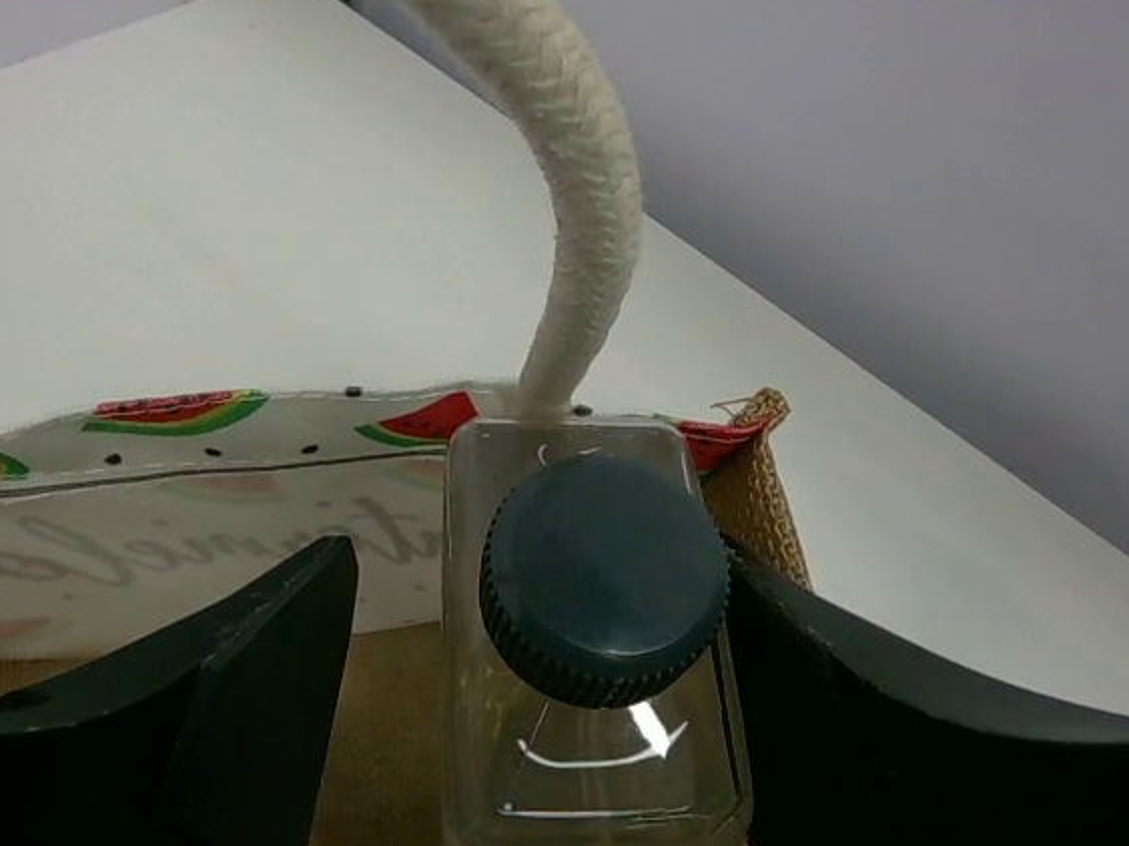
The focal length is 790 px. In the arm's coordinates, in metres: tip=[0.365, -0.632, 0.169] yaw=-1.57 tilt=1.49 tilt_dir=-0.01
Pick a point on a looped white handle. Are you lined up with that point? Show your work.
Looped white handle: at (498, 21)
Spot straight below the gripper: (520, 555)
Error right in the image ≈ -0.015 m
Error up in the image ≈ 0.002 m
Image right, in the arm's axes = (cos(yaw), sin(yaw)) = (cos(-1.57), sin(-1.57)) = (0.001, -1.000)
Image up, in the arm's axes = (-sin(yaw), cos(yaw)) = (1.000, 0.001)
Move = error right × image right + error up × image up = -0.015 × (0.001, -1.000) + 0.002 × (1.000, 0.001) = (0.002, 0.015) m
Goal = tip + move = (0.365, -0.632) + (0.002, 0.015) = (0.367, -0.617) m
Length of the move = √(0.002² + 0.015²) = 0.015 m
Lined up (within 0.02 m)? 0.015 < 0.02, so yes
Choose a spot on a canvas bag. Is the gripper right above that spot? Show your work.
Canvas bag: at (111, 518)
Spot straight below the gripper: (520, 555)
Error right in the image ≈ -0.087 m
Error up in the image ≈ 0.015 m
Image right, in the arm's axes = (cos(yaw), sin(yaw)) = (cos(-1.57), sin(-1.57)) = (0.001, -1.000)
Image up, in the arm's axes = (-sin(yaw), cos(yaw)) = (1.000, 0.001)
Move = error right × image right + error up × image up = -0.087 × (0.001, -1.000) + 0.015 × (1.000, 0.001) = (0.015, 0.087) m
Goal = tip + move = (0.365, -0.632) + (0.015, 0.087) = (0.380, -0.545) m
Length of the move = √(0.015² + 0.087²) = 0.088 m
Lined up (within 0.02 m)? 0.088 ≥ 0.02, so no
